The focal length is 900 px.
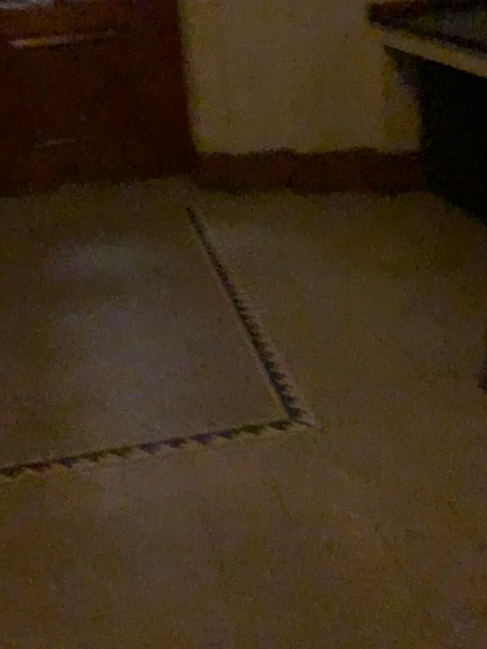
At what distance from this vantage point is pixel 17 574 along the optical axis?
2201 mm

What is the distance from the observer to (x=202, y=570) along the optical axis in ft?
7.13

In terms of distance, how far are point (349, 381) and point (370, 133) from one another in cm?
213

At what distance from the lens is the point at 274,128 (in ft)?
15.9

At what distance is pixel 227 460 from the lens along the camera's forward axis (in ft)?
8.53

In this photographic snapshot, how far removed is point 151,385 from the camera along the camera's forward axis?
9.96ft

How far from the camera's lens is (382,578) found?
82.7 inches

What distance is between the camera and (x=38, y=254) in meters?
4.29

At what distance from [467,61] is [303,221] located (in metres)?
1.09

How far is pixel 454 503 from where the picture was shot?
2.33 metres

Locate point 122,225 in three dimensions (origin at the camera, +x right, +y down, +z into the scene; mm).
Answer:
(-627, -512, 4602)

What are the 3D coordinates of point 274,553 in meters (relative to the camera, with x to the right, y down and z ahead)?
(0.07, 0.55, 2.21)

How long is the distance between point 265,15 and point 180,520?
10.2 ft

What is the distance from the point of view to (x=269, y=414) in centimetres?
281

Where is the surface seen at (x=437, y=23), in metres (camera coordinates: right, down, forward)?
(0.95, -1.46, 4.30)

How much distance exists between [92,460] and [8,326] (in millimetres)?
1104
